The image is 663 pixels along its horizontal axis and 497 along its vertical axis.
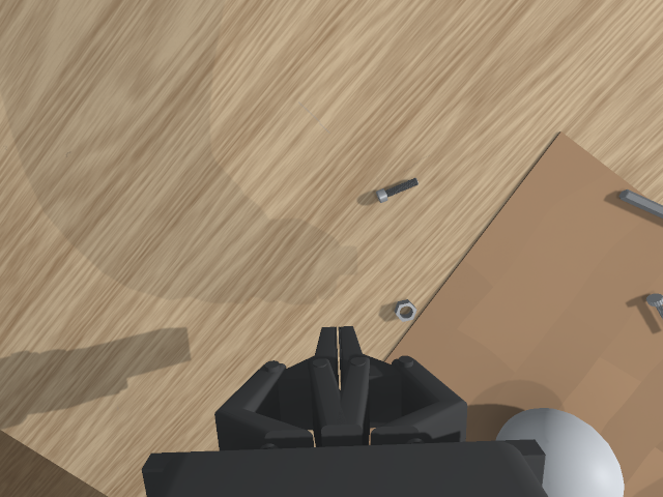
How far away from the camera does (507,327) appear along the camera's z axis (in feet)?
0.68

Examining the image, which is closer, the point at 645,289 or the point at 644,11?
the point at 644,11

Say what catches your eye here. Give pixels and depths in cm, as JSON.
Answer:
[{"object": "ball", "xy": [568, 454], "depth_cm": 17.7}, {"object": "nut", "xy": [409, 314], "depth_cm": 20.4}, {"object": "bolt", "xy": [396, 189], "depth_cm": 18.6}]

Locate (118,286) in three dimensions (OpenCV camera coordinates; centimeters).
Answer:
(-10.9, 1.9, 20.0)

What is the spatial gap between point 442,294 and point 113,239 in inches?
6.63

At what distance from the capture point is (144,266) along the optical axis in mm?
197

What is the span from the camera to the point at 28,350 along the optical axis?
0.682 feet

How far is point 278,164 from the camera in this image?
0.19 metres

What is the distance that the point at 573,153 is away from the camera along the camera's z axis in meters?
0.19

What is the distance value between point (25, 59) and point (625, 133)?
0.906 ft

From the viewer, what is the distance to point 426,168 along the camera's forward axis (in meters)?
0.19

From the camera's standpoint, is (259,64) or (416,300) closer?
(259,64)

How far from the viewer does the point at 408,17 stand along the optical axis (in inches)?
6.73

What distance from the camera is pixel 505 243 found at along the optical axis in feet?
0.65

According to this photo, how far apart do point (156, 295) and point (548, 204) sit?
7.96 inches

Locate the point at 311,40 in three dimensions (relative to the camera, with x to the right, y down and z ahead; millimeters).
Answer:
(-9, -92, 173)

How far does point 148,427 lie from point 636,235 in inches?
11.02
